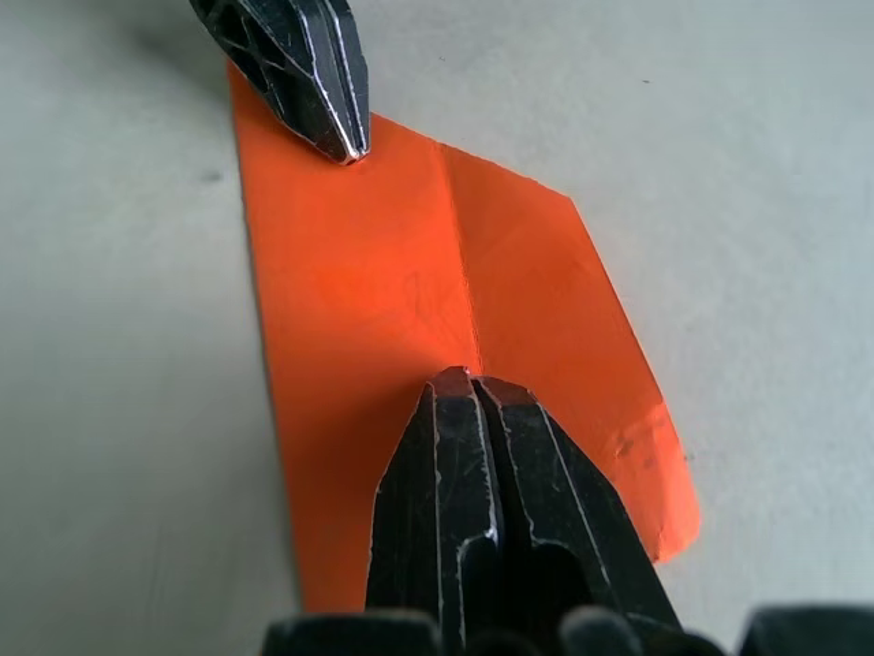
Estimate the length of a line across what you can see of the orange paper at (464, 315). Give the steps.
Physical size ≈ 7.8 cm
Opposite edges: (265, 345), (614, 293)
Apparent size = √((614 - 265)² + (345 - 293)²) = 353 px
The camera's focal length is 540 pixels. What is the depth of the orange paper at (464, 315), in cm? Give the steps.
Distance from the camera = focal length × physical size / apparent size = 540 × 7.8 / 353 = 11.9 cm
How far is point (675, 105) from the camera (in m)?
0.163
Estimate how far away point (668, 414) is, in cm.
11.1
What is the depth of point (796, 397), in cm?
12.1
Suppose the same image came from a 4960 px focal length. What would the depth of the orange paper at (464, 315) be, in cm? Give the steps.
Distance from the camera = focal length × physical size / apparent size = 4960 × 7.8 / 353 = 109.6 cm
